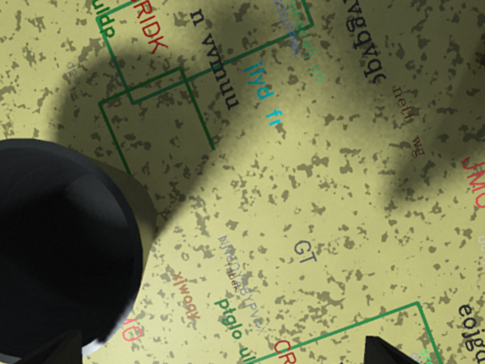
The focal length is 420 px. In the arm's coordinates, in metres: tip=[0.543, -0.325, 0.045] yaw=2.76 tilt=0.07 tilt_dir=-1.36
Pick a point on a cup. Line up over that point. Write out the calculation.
Cup: pixel (43, 246)
Going straight down, the gripper lands at: (230, 275)
Error right in the picture ~ -0.088 m
Error up in the picture ~ 0.016 m
Picture right, in the arm's axes = (cos(yaw), sin(yaw)) = (cos(2.76), sin(2.76)) = (-0.928, 0.372)
Picture up, in the arm's axes = (-sin(yaw), cos(yaw)) = (-0.372, -0.928)
Move = error right * picture right + error up * picture up = -0.088 * (-0.928, 0.372) + 0.016 * (-0.372, -0.928) = (0.076, -0.048) m
New position = tip + move = (0.543, -0.325) + (0.076, -0.048) = (0.619, -0.373) m
Length of the move = sqrt(0.076**2 + (-0.048)**2) = 0.090 m
Lined up before the move (within 0.02 m)? 0.090 >= 0.02, so no
